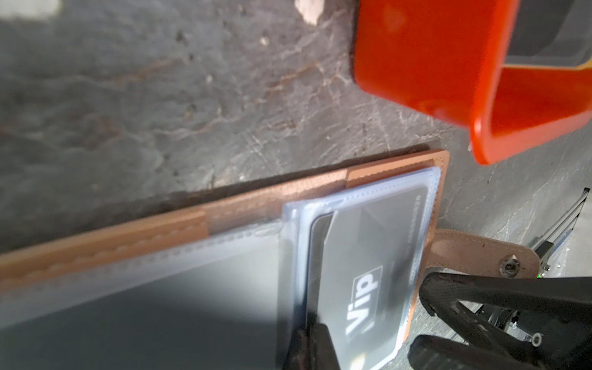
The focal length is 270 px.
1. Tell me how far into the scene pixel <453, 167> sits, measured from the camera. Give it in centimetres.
13.0 cm
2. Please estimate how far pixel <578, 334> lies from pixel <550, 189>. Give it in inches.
9.3 in
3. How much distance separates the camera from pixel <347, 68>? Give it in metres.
0.076 m
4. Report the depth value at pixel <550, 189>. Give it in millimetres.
271 mm
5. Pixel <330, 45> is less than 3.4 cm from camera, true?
No
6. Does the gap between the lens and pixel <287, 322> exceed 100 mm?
No
